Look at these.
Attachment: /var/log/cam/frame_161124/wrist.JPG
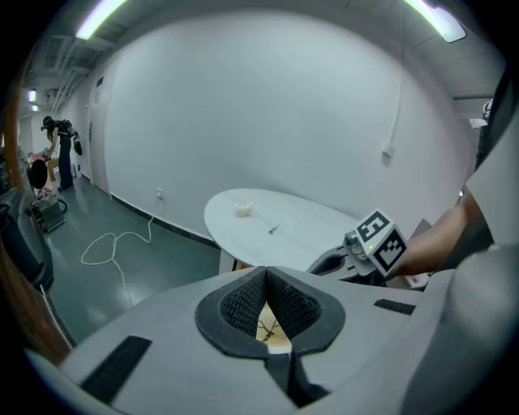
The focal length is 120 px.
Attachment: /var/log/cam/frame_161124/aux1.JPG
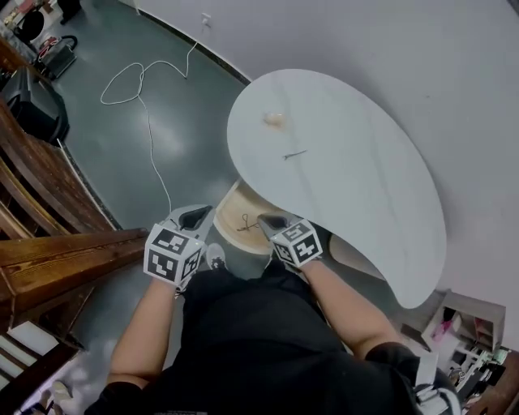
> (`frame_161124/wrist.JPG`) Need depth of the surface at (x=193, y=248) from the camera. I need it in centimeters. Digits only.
111.5
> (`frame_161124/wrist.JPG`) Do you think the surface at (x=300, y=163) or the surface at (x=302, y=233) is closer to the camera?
surface at (x=302, y=233)
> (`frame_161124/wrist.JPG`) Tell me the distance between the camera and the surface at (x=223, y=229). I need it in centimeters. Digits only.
35.7
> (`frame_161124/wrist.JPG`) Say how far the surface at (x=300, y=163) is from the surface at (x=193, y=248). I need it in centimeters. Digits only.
124.1
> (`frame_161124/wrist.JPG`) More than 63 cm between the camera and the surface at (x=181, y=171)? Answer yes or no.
yes
